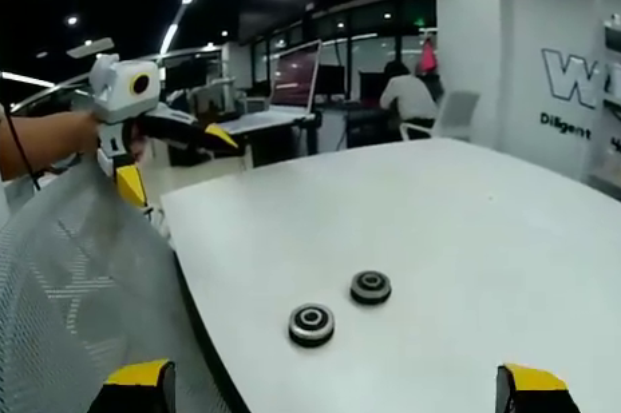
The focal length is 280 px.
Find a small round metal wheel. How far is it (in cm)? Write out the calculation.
Pixel: (311, 321)
Edges: (289, 325), (333, 325)
Apparent span = 333 - 289 = 44 px
Physical span ~ 3.9 cm
Depth = focal length * physical span / apparent span = 280 * 3.9 / 44 = 24.8 cm
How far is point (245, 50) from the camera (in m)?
4.24
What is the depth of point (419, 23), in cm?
278.1
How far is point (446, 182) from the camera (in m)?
0.64
